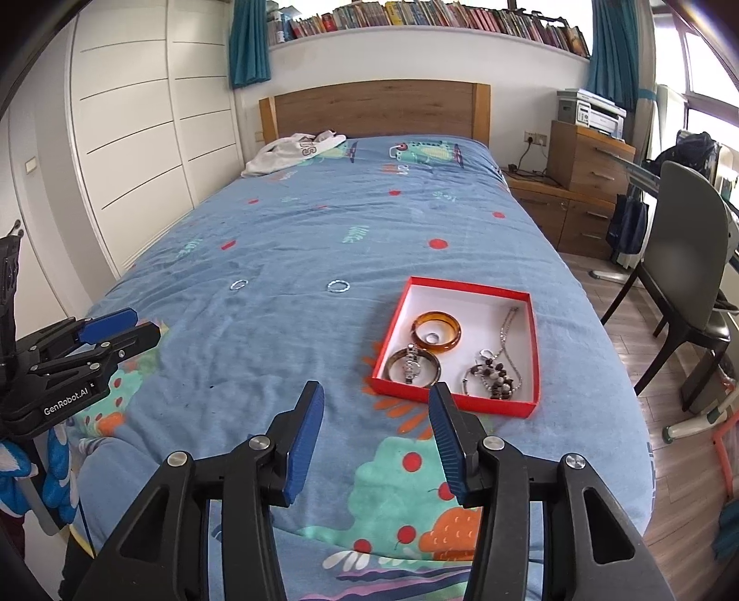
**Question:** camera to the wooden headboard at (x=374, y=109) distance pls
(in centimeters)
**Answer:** 147.8

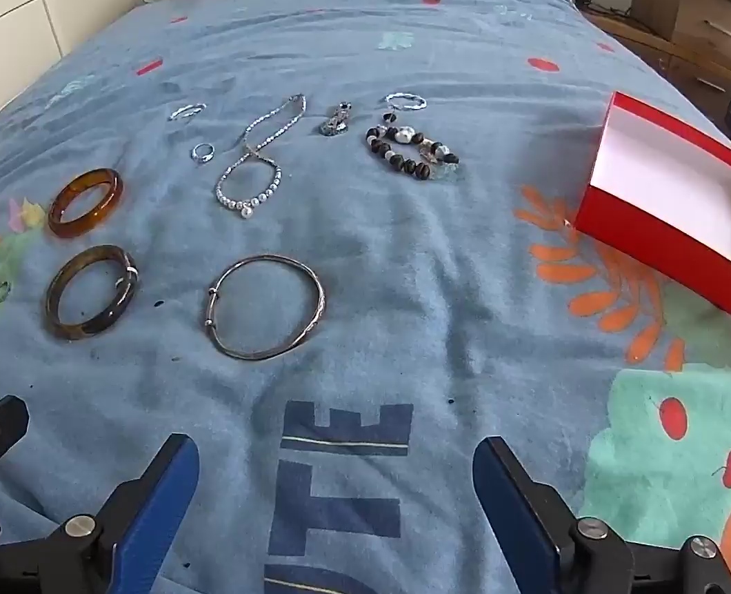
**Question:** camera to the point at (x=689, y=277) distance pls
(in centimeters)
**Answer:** 22.5

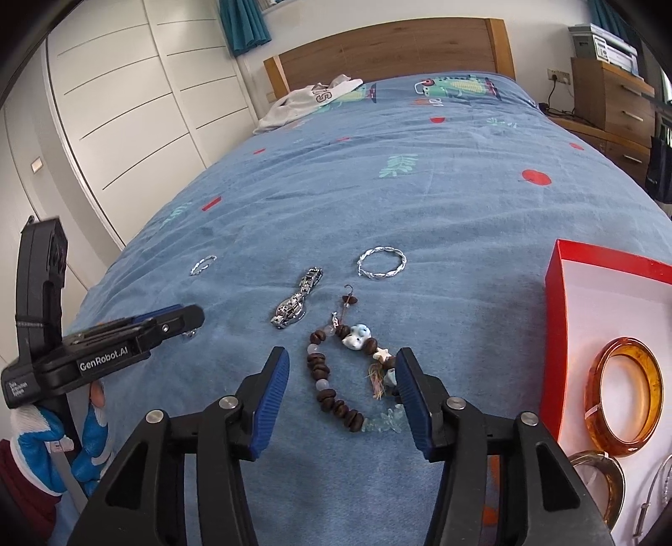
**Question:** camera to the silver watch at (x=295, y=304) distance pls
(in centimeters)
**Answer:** 19.4

